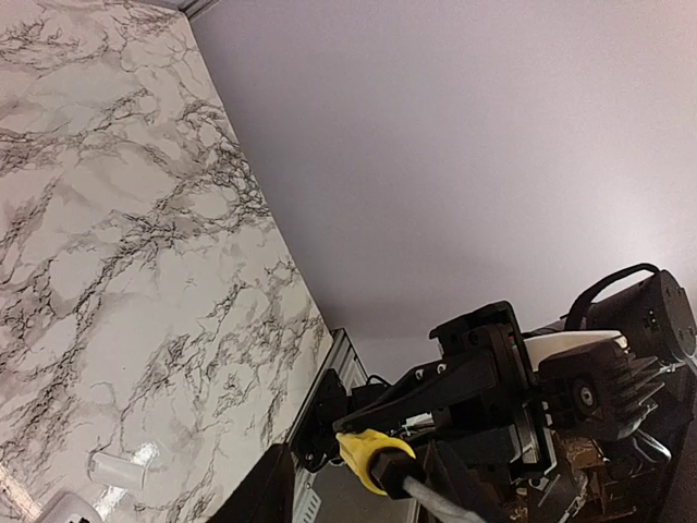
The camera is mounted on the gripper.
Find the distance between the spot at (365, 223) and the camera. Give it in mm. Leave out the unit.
660

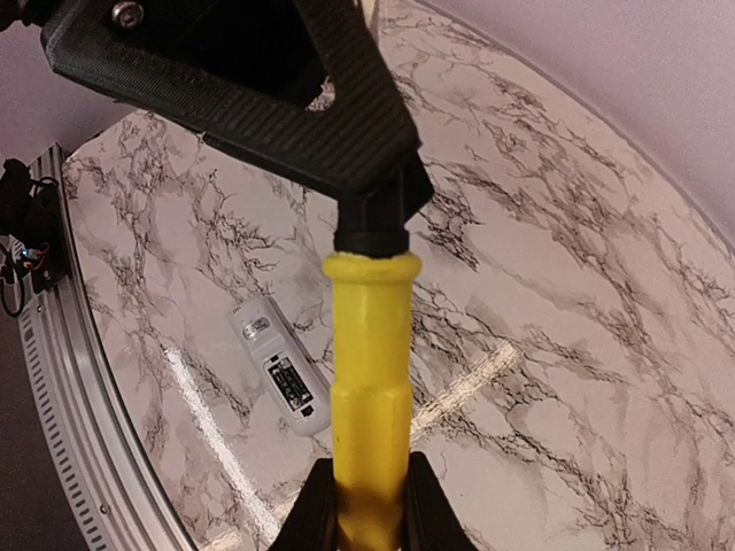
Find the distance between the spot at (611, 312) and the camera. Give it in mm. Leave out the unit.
354

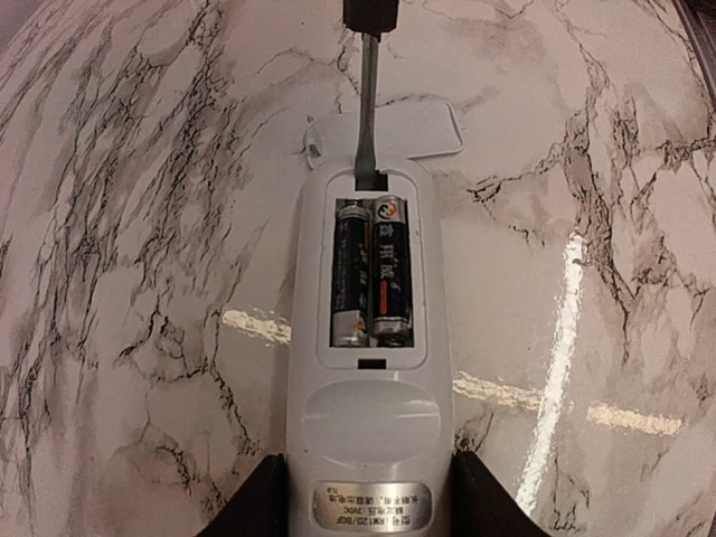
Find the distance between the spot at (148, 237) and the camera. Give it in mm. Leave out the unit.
144

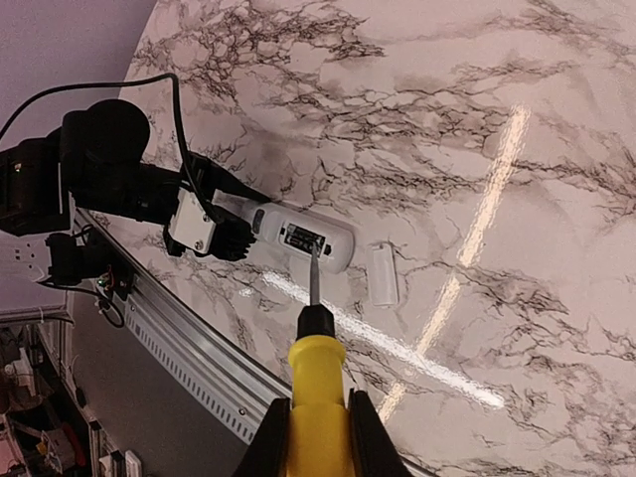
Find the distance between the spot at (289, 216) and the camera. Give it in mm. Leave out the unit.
358

